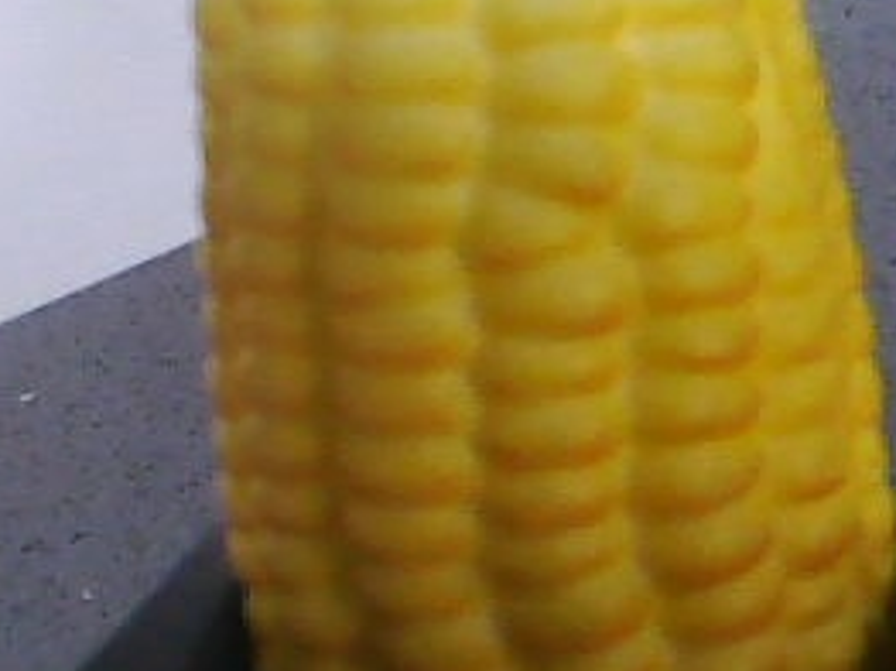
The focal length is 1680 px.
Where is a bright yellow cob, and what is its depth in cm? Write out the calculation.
Pixel: (548, 388)
Endpoints: (215, 314), (853, 238)
Size in the image = sqrt((853 - 215)^2 + (314 - 238)^2) = 643 px
Actual size: about 3.8 cm
Depth = focal length * actual size / size in the image = 1680 * 3.8 / 643 = 9.9 cm
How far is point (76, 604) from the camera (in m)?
0.519
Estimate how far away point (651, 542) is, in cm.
9.3
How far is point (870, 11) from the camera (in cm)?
58.2
